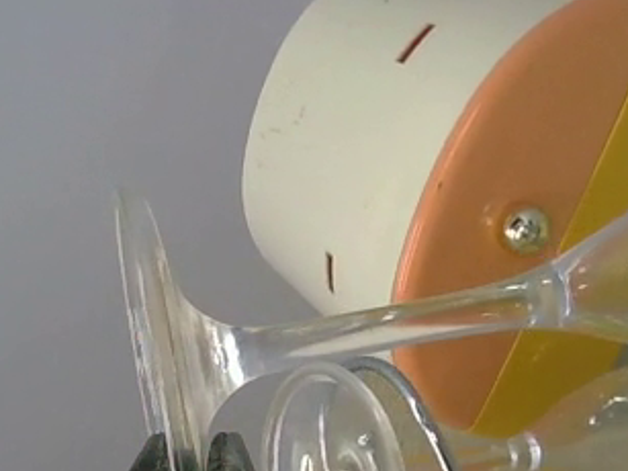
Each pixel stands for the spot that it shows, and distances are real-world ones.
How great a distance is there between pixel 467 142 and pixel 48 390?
41.4cm

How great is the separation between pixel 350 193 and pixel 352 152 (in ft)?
0.06

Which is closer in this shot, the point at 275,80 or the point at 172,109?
the point at 275,80

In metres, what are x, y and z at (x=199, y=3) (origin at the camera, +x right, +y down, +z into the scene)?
(-0.074, -0.148, 0.520)

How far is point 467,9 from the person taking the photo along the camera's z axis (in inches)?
14.58

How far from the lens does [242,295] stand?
0.64 meters

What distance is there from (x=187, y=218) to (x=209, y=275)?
0.06m

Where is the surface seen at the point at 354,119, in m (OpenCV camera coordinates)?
(0.018, -0.054, 0.387)

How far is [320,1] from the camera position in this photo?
45.3cm

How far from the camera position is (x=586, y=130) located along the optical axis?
356 mm

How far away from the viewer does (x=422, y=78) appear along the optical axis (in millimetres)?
360

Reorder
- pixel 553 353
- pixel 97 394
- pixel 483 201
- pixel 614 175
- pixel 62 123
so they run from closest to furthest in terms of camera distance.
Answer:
pixel 483 201, pixel 614 175, pixel 553 353, pixel 62 123, pixel 97 394

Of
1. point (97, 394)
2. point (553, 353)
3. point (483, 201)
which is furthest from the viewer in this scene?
point (97, 394)

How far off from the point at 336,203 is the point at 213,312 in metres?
0.28

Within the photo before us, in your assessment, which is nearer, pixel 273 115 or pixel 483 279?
pixel 483 279

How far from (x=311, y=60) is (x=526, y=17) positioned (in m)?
0.12

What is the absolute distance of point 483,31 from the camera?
350 millimetres

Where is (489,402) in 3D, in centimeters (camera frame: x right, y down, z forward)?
(8.6, 8.3, 39.6)

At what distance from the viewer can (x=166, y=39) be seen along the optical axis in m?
0.52

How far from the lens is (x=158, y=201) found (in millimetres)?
572

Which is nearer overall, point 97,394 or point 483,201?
point 483,201

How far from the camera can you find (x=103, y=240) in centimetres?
56.6

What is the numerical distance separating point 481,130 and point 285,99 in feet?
0.46
